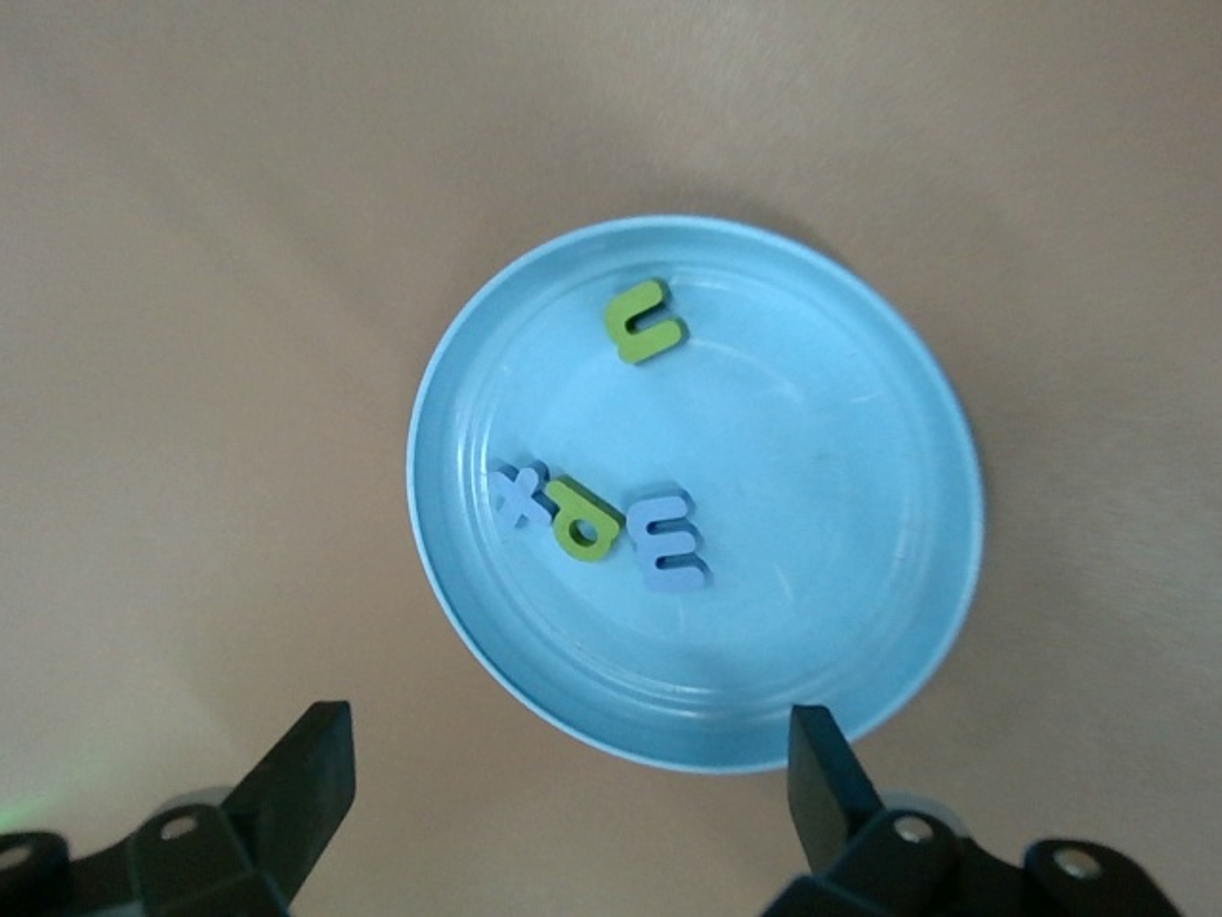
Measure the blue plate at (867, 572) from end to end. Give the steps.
Physical size ~ 19.7 cm
Endpoints: (485, 285), (904, 704)
Size in pixels = sqrt((904 - 485)**2 + (704 - 285)**2) = 593 px
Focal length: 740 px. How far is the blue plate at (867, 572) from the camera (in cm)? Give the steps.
Depth = focal length * physical size / size in pixels = 740 * 19.7 / 593 = 24.6 cm
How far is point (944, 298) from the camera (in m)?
0.231
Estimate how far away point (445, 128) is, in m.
0.264
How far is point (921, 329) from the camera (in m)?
0.235
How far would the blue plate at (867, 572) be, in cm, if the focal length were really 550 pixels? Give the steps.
Depth = focal length * physical size / size in pixels = 550 * 19.7 / 593 = 18.3 cm
